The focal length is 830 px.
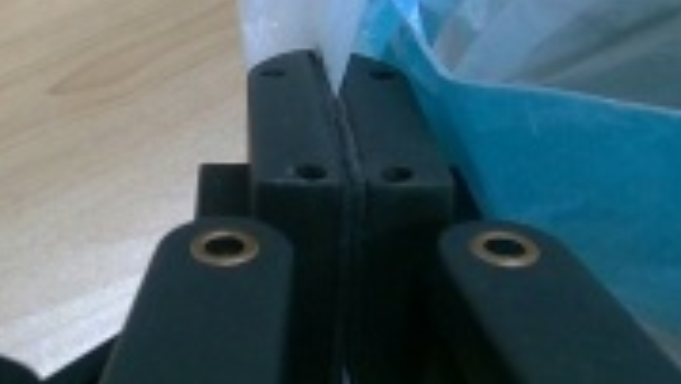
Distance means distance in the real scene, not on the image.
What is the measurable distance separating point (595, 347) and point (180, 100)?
245 mm

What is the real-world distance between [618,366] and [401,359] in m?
0.031

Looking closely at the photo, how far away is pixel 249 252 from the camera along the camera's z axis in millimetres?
78

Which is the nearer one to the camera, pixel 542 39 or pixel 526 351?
pixel 526 351

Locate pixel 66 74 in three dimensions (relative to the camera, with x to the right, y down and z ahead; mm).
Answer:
(-97, -42, 283)

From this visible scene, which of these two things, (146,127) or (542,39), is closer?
(542,39)

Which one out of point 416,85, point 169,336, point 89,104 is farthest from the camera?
point 89,104

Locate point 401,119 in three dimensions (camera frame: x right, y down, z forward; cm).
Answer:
(0.7, -0.9, 10.0)

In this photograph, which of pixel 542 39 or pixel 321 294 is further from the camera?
pixel 542 39

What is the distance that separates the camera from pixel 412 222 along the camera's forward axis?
0.287 feet

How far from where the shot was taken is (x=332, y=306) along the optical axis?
0.091m

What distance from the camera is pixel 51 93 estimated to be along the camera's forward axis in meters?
0.277

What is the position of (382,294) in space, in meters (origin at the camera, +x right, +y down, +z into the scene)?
(0.004, 0.011, 0.090)

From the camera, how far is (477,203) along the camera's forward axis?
4.15 inches

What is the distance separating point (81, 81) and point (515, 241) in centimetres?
23.3

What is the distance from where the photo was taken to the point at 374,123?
3.91 inches

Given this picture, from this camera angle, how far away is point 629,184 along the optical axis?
0.096 metres

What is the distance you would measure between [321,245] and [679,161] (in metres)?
0.040

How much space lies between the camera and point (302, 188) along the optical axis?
0.282 ft

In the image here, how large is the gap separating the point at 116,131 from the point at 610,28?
19.9cm

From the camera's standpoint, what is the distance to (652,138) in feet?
0.306

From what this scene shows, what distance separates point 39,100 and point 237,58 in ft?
0.254

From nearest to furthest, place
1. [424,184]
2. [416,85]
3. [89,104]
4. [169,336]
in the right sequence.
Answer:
[169,336]
[424,184]
[416,85]
[89,104]
